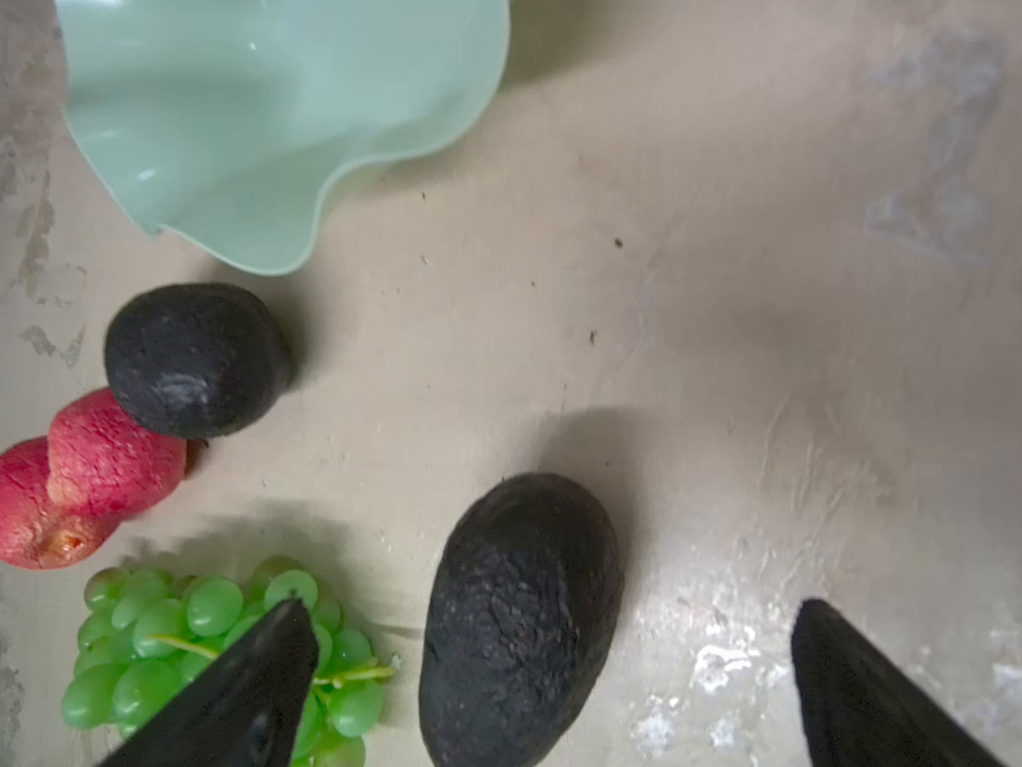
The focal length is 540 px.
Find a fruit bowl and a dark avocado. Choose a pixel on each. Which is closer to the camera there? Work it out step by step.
Fruit bowl: pixel (282, 1), depth ≈ 23.9 cm
Dark avocado: pixel (197, 360), depth ≈ 19.1 cm
Compare the depths: 19.1 < 23.9
Answer: dark avocado
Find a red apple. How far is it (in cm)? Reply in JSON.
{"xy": [33, 535], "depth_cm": 24.2}
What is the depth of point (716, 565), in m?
0.166
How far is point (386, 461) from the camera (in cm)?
22.0
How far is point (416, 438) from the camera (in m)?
0.214
